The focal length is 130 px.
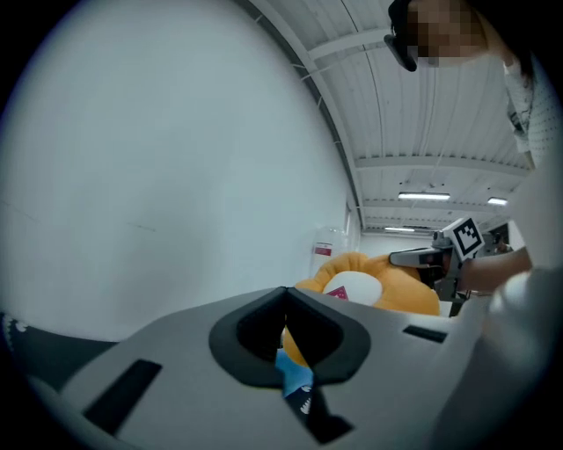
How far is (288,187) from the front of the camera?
0.837 m

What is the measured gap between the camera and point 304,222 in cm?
103.6

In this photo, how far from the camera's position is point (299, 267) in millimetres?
1012

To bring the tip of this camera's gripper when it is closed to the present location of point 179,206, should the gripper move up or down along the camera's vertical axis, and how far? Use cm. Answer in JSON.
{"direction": "up", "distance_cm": 11.7}

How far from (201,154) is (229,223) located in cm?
28.3

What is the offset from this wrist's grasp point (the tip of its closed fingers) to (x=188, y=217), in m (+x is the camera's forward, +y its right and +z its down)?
(0.275, -0.321, -0.082)

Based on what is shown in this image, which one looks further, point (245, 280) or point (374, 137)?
point (374, 137)

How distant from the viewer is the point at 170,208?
1.101ft

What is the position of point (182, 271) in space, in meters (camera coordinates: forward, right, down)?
(0.368, -0.335, 0.150)

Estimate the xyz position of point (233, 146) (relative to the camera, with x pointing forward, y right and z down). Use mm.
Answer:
(496, -211, -339)

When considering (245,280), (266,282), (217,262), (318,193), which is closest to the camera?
(217,262)

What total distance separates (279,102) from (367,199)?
3.817 meters

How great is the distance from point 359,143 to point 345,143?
0.359 m

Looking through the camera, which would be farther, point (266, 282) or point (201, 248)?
point (266, 282)

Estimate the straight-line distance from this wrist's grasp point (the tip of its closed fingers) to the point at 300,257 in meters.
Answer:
0.928

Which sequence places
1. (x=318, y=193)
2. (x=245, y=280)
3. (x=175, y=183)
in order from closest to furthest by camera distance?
1. (x=175, y=183)
2. (x=245, y=280)
3. (x=318, y=193)

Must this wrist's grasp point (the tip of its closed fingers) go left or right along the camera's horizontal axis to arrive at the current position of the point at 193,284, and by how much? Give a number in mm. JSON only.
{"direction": "left", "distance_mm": 324}

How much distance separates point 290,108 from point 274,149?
1.543ft

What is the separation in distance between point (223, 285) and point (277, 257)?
362 millimetres

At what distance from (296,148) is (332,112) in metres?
0.945

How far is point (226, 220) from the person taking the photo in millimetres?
503

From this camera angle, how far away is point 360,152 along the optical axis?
1.940m

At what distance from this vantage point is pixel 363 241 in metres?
5.589

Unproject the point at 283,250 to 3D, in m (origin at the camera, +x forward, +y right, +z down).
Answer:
(0.827, 0.001, 0.151)

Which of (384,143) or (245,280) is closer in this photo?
(245,280)

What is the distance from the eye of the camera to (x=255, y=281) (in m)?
0.639

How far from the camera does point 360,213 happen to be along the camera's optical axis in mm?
4349
